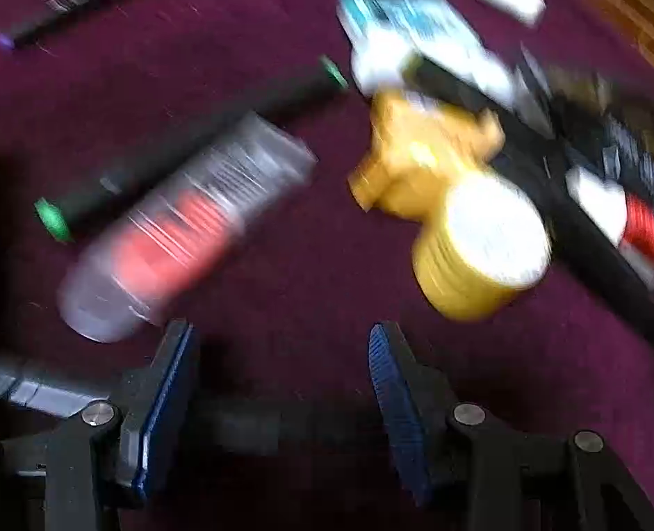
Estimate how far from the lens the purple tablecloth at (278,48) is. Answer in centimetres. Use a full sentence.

The estimated depth of the purple tablecloth at (278,48) from the camera is 21.1 centimetres.

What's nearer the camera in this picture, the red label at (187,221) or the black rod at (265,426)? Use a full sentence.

Looking at the red label at (187,221) and the black rod at (265,426), the camera sits closer to the black rod.

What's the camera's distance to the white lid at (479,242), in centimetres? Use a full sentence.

The white lid at (479,242) has a depth from the camera of 12.7 centimetres.

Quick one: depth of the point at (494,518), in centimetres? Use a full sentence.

Seen from the camera, the point at (494,518) lies at a depth of 5.6 centimetres.

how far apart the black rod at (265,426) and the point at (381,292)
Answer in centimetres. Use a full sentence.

Measured in 3D, the distance from the black rod at (265,426) to the point at (381,292) is 6.4 centimetres.

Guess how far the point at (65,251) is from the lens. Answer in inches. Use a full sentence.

The range from the camera to the point at (65,251) is 5.4 inches.

